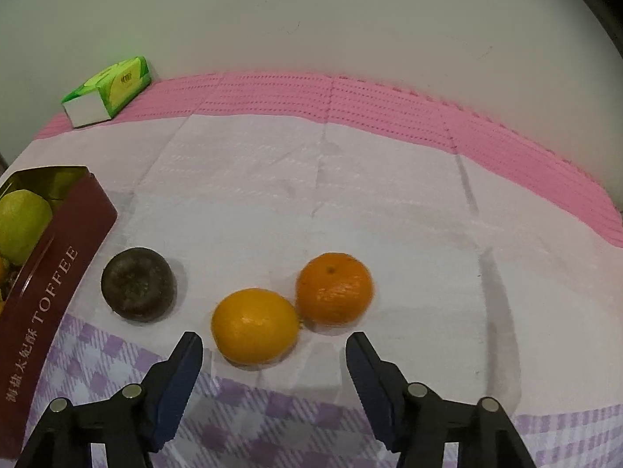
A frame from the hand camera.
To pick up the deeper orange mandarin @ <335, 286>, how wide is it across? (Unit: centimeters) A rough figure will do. 4 cm or so.
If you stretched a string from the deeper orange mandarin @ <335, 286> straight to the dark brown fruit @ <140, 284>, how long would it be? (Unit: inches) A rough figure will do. My estimate is 4 in.
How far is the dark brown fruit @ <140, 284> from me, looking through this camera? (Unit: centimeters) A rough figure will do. Its depth is about 13 cm.
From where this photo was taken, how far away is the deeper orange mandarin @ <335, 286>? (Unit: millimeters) I'd say 122 mm.
